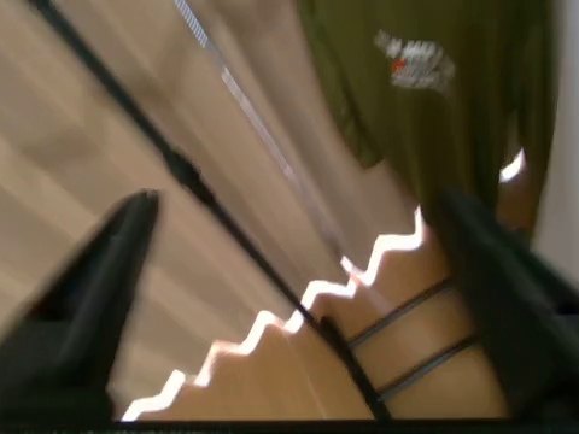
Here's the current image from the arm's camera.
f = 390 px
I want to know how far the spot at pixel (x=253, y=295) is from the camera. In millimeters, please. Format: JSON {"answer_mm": 1051}
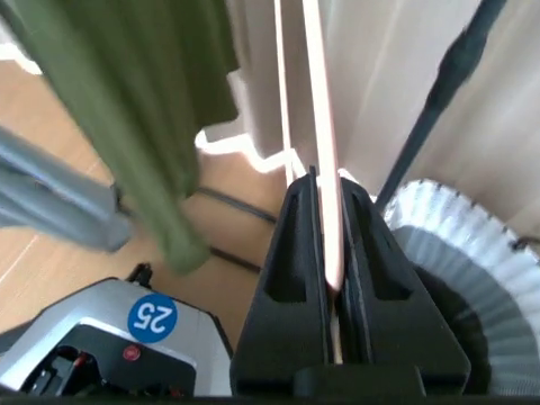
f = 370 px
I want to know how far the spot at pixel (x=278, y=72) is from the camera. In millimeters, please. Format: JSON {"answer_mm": 836}
